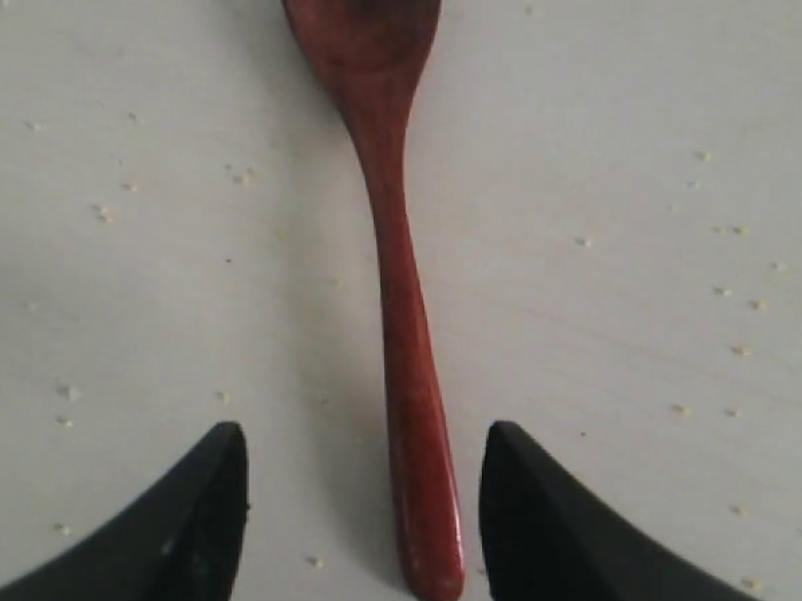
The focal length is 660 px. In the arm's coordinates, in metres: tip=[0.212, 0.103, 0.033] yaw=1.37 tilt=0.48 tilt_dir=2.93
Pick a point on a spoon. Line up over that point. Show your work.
Spoon: pixel (366, 47)
Spot straight below the gripper: (363, 443)
Error right in the picture ≈ -0.001 m
Error up in the picture ≈ 0.097 m
Picture right, in the arm's axes = (cos(yaw), sin(yaw)) = (cos(1.37), sin(1.37)) = (0.199, 0.980)
Picture up, in the arm's axes = (-sin(yaw), cos(yaw)) = (-0.980, 0.199)
Move = error right · picture right + error up · picture up = -0.001 · (0.199, 0.980) + 0.097 · (-0.980, 0.199) = (-0.095, 0.018) m
Target = tip + move = (0.212, 0.103) + (-0.095, 0.018) = (0.117, 0.121) m
Length of the move = √((-0.095)² + 0.018²) = 0.097 m
Lined up to begin with (within 0.02 m)? 0.097 ≥ 0.02, so no
